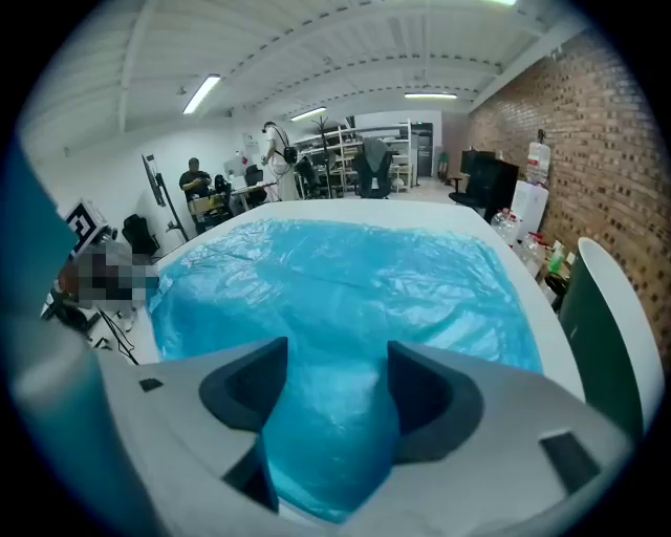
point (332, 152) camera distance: 4.11 m
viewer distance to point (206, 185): 2.15 m
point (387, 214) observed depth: 0.36 m
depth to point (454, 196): 1.80 m
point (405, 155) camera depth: 3.44 m
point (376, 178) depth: 1.98 m
